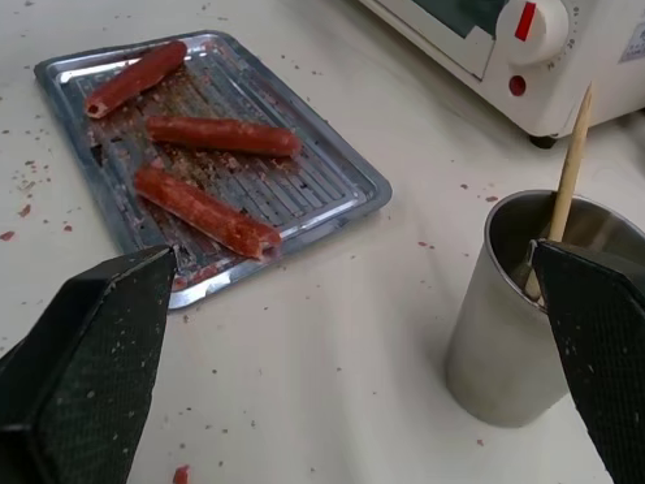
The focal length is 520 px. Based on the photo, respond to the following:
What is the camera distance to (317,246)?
281 millimetres

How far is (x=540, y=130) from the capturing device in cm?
33.4

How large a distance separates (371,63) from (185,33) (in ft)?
0.497

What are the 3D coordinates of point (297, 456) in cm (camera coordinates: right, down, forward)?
(-1.0, 8.6, 21.0)

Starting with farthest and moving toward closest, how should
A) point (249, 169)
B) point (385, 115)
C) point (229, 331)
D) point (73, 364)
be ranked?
point (385, 115), point (249, 169), point (229, 331), point (73, 364)

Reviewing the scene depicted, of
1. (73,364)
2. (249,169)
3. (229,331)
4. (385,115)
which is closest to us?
(73,364)

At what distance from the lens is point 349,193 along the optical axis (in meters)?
0.301

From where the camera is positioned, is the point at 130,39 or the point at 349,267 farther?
the point at 130,39

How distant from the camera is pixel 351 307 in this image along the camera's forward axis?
261 millimetres

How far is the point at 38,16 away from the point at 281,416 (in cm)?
37.4

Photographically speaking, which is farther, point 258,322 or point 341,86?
point 341,86

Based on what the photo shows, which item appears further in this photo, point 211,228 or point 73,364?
point 211,228

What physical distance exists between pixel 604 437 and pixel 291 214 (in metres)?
0.222

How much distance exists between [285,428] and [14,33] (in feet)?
1.173

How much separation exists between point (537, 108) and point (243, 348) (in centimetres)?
23.8

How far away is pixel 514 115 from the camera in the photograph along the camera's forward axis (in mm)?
344

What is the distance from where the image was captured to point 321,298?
0.263 metres

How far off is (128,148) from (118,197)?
0.043 meters

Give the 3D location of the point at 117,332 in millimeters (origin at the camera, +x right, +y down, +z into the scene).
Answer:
(-29, 13, 75)

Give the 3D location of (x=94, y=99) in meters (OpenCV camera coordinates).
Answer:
(-0.139, -0.087, 0.312)

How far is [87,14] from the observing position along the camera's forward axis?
414 mm

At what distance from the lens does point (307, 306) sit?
0.850 feet

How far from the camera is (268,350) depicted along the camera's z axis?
0.789 ft
